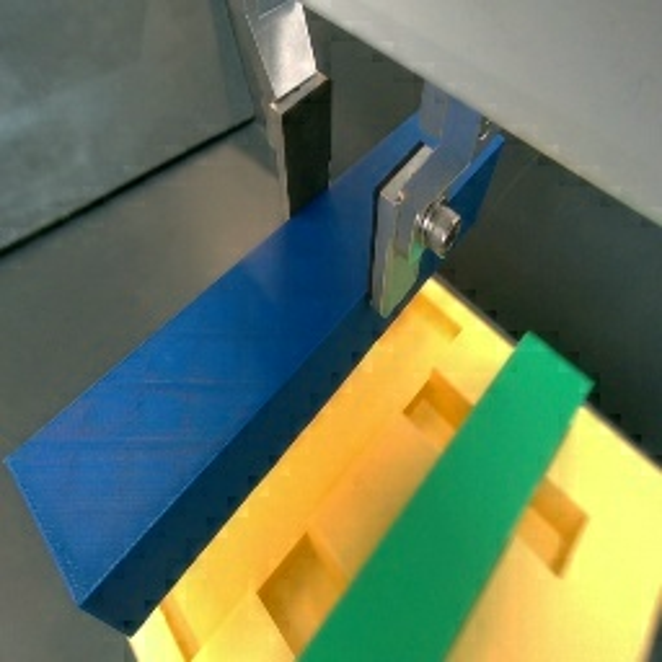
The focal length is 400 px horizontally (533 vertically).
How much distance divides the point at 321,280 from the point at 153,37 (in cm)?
38.8

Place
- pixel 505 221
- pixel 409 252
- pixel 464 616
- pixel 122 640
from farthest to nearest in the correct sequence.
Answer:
1. pixel 505 221
2. pixel 122 640
3. pixel 464 616
4. pixel 409 252

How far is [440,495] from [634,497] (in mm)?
113

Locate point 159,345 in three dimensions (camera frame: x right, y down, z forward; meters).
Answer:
(-0.053, 0.004, 0.131)

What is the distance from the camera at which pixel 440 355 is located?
0.257 meters

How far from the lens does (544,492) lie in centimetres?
21.5

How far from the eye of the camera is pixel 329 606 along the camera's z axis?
0.641 ft

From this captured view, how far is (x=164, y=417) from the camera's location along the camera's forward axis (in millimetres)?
119

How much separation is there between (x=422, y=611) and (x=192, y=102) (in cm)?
42.9

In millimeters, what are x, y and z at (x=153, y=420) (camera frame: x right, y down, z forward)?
(-50, 20, 118)

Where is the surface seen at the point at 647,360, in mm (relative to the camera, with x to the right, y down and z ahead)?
(213, 15, 263)

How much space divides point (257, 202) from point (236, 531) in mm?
267

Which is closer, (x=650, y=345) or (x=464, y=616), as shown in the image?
(x=464, y=616)

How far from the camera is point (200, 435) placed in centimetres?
11.6

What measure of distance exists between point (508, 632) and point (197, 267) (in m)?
0.297

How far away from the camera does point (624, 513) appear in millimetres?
200

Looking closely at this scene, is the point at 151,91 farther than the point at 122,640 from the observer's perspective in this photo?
Yes

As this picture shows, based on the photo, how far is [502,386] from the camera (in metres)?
0.203

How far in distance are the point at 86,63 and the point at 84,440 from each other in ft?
1.260

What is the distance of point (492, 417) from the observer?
19.4 centimetres

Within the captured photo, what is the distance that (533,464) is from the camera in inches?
7.15

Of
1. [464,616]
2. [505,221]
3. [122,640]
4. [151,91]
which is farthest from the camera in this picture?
[151,91]

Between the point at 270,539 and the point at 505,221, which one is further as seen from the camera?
the point at 505,221
